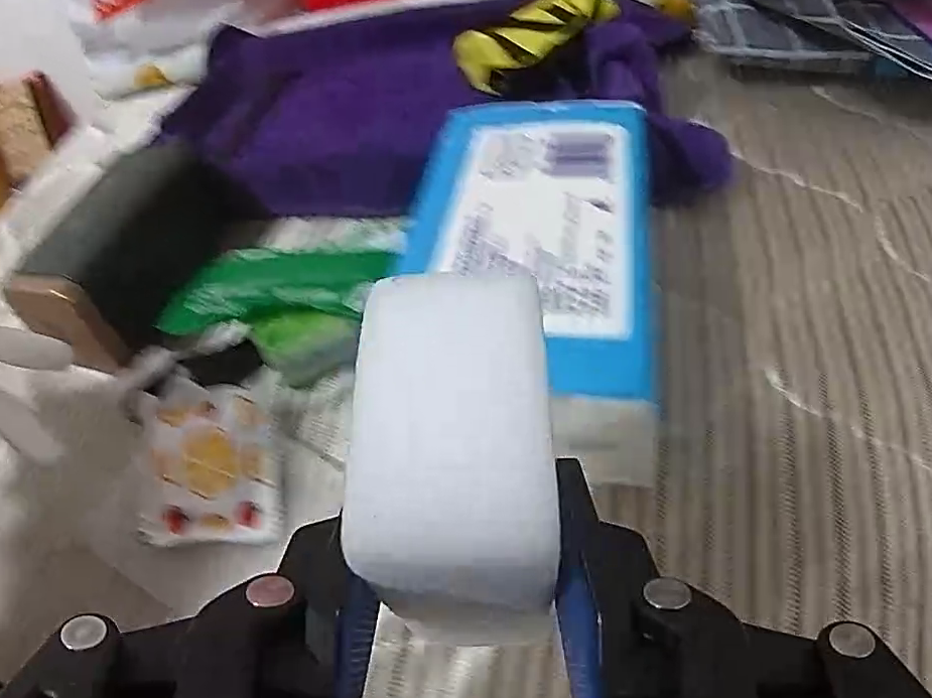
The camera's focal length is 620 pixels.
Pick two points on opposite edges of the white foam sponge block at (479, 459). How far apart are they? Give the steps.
Real size: about 3.1 cm
Edge pixels: (349, 459), (552, 459)
Apparent size = 552 - 349 = 203 px
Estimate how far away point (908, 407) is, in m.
0.194
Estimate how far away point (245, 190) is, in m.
0.340
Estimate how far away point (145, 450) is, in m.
0.251
